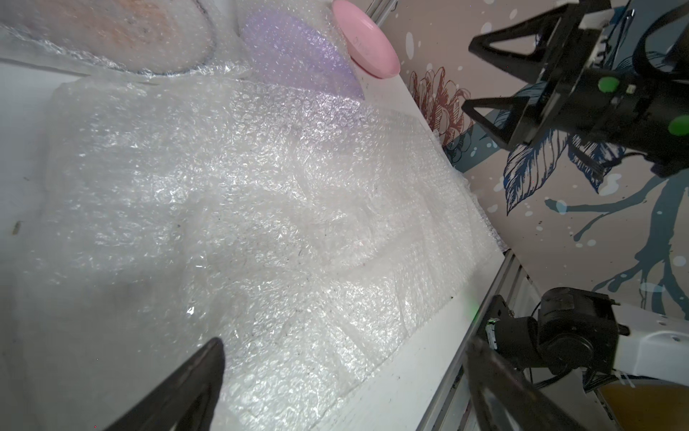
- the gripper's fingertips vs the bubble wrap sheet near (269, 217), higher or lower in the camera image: Lower.
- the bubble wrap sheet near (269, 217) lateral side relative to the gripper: Left.
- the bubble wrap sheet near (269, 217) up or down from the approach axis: Down.
